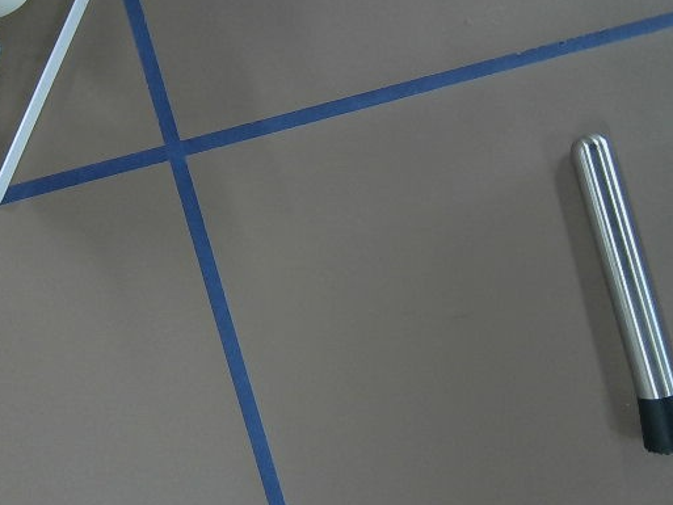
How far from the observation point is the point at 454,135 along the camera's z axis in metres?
0.40

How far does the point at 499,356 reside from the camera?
402 millimetres

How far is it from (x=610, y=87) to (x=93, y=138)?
1.120 feet

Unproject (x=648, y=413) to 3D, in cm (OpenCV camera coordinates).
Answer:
(20.2, 10.4, 39.3)

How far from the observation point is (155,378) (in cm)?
38.3

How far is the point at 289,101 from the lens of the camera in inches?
15.42

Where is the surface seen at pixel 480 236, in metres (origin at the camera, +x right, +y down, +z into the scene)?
(0.095, -0.010, 0.401)

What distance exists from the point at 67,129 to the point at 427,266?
9.54 inches

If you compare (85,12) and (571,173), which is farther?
(571,173)

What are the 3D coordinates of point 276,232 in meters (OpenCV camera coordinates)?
(-0.038, -0.013, 0.390)

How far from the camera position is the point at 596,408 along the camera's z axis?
407 millimetres

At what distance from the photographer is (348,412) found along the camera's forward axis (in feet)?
1.29

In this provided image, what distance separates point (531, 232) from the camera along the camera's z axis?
0.40 m

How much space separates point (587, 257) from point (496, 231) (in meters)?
0.07

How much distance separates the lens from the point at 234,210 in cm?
38.8

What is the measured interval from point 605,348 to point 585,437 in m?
0.06

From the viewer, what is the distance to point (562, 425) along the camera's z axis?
0.41 m

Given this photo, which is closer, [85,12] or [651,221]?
[85,12]

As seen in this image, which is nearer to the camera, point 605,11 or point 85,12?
point 85,12

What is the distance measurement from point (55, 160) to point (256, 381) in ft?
0.61

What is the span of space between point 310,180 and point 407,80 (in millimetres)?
92
